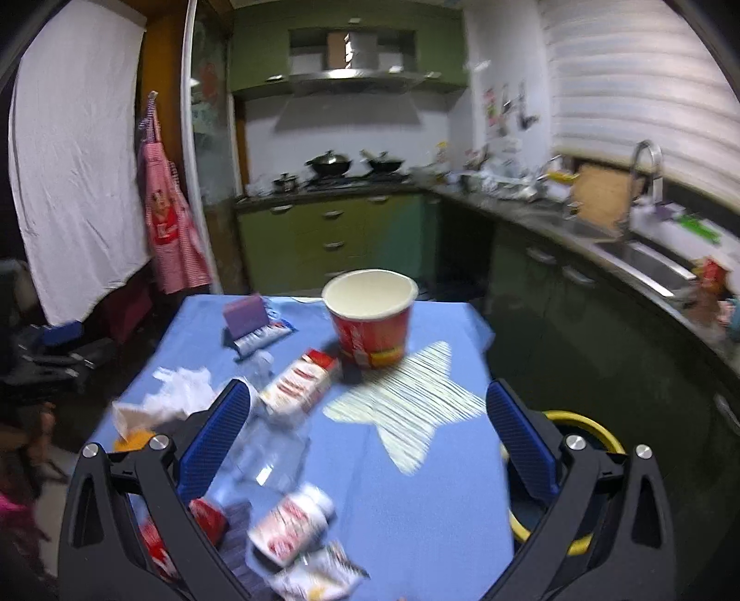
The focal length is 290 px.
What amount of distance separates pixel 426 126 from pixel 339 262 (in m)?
1.43

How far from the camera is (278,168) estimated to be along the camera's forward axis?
2.04 meters

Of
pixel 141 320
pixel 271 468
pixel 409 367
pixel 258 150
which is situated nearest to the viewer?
pixel 271 468

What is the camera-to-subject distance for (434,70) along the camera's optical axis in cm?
152.2

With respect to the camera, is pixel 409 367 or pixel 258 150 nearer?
pixel 409 367

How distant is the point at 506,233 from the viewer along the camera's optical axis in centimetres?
100.8

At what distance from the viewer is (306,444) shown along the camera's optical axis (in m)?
0.31

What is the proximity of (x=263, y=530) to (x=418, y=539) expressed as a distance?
144 millimetres

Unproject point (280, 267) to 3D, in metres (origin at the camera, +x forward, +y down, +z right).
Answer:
(1.929, -0.251, -0.607)

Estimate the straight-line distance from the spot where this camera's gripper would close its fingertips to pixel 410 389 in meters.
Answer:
0.27

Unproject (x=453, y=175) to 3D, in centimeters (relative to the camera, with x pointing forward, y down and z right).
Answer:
(201.2, -100.6, 67.8)

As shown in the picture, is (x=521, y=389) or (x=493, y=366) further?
(x=493, y=366)

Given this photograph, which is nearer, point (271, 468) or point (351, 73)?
point (271, 468)

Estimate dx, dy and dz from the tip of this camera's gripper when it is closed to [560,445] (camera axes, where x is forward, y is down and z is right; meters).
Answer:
(-0.067, 0.005, 0.056)

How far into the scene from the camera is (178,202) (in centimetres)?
106.7

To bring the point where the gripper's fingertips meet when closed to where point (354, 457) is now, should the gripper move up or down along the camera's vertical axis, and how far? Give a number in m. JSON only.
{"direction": "down", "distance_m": 0.140}

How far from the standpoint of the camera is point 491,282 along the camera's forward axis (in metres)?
1.19

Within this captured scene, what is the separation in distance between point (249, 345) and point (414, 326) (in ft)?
0.94

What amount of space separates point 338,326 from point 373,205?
1591 mm

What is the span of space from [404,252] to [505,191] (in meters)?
0.87

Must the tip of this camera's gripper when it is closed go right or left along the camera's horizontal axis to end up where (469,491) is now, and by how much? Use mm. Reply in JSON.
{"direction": "right", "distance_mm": 107}

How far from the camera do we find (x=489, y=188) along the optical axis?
142.8 centimetres

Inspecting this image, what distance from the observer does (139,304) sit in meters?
1.16

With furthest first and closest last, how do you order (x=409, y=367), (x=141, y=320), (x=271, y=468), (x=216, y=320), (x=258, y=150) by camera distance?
(x=258, y=150), (x=141, y=320), (x=216, y=320), (x=409, y=367), (x=271, y=468)

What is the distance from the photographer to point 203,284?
1.26 m

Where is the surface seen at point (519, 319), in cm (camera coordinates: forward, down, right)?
(100.7, 6.3, 59.7)

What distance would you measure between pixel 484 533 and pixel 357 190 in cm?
184.9
